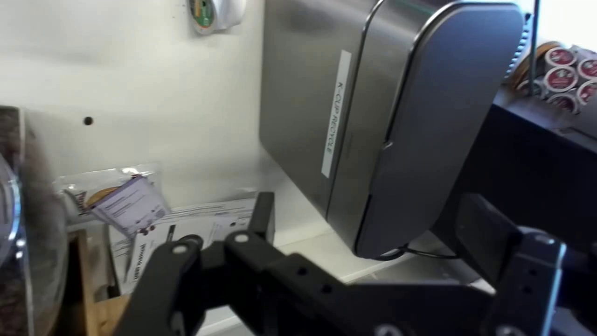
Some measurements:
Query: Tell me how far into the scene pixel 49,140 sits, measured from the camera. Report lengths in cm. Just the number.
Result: 33.3
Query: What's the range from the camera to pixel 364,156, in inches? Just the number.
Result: 11.4
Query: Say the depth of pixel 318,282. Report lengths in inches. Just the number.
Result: 3.4
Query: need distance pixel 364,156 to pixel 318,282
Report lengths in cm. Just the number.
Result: 21.2
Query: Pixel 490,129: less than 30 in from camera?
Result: Yep
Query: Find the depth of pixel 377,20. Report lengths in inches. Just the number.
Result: 9.6
